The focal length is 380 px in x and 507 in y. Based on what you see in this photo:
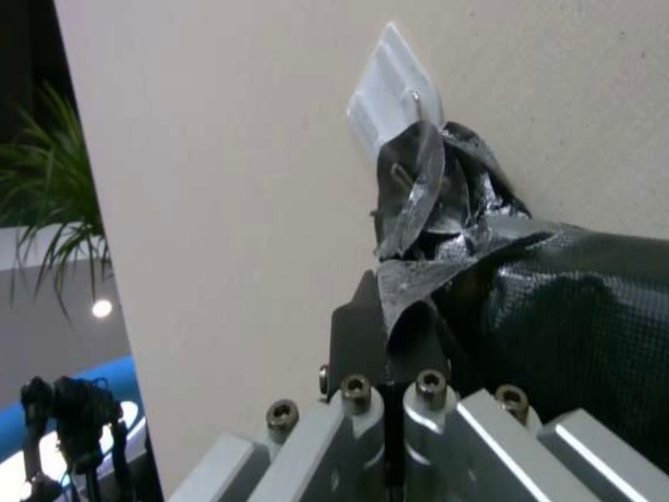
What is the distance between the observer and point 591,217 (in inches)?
5.12

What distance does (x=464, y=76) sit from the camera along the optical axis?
0.161 m

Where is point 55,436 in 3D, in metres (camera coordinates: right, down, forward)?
(-0.649, 0.324, 0.893)

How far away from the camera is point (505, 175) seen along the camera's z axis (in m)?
0.150

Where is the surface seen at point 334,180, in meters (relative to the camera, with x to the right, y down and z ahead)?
(0.000, -0.032, 0.229)

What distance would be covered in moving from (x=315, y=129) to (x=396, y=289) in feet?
0.447

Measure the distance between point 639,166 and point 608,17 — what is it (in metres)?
0.038

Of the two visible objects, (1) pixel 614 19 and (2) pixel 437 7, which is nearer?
(1) pixel 614 19

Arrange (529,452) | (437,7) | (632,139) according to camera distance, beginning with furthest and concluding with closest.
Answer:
(437,7), (632,139), (529,452)

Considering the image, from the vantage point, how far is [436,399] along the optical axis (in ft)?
0.280

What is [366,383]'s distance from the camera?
89mm

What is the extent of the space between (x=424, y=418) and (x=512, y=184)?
95 mm

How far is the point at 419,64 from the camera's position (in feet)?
0.581

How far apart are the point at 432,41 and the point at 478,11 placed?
0.92 inches

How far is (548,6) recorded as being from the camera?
133 mm

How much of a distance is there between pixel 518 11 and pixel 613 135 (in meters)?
0.050

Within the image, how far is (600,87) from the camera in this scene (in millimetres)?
124

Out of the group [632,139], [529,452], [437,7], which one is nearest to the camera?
[529,452]

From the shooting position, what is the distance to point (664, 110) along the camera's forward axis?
0.367 ft

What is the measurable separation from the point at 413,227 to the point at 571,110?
0.209 feet

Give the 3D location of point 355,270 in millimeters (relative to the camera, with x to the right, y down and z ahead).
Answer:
(12, 9, 222)

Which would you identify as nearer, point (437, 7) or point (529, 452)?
point (529, 452)

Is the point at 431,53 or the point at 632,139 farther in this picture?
the point at 431,53
